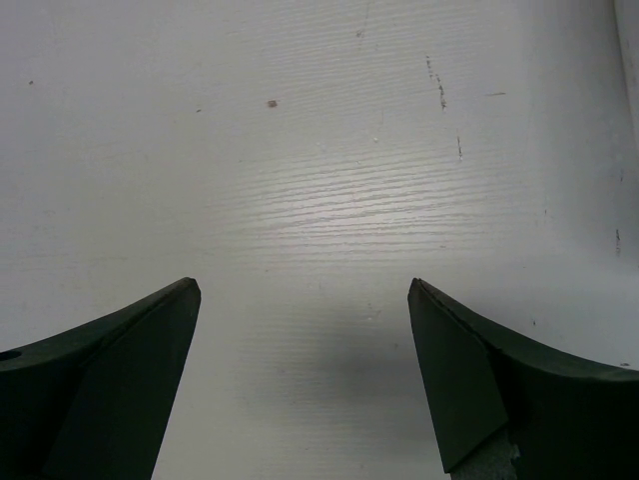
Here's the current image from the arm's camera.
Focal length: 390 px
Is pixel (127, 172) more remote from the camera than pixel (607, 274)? yes
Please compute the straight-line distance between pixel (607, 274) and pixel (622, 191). 1.9 inches
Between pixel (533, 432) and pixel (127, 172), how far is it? 11.8 inches
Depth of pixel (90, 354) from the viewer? 3.2 inches
